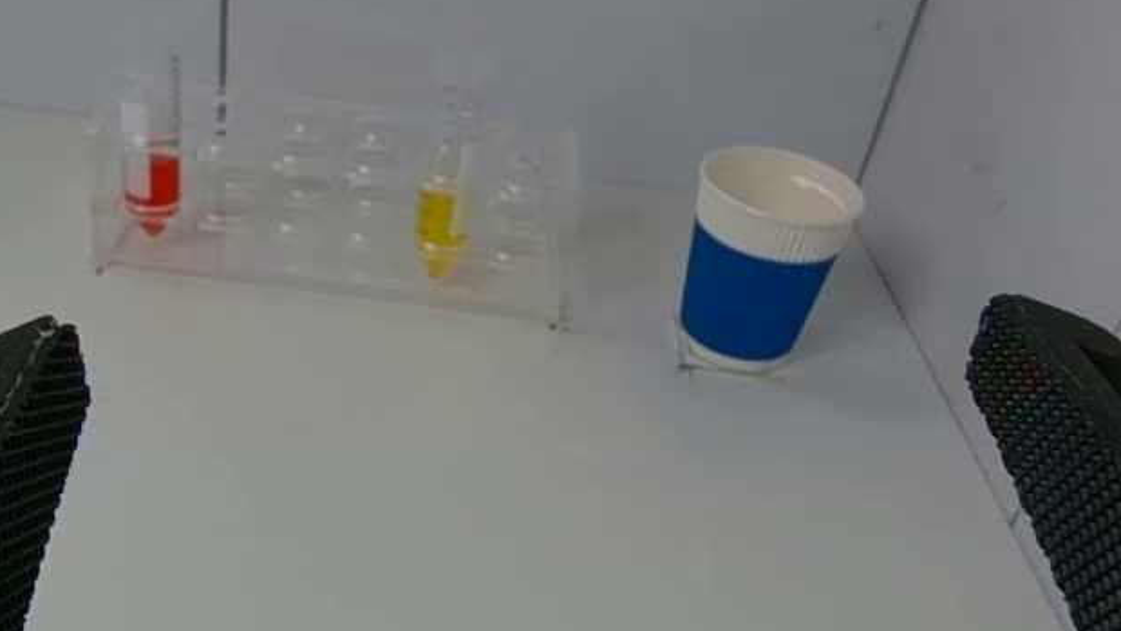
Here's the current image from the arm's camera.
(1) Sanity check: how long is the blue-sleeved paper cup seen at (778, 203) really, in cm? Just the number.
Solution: 10.8
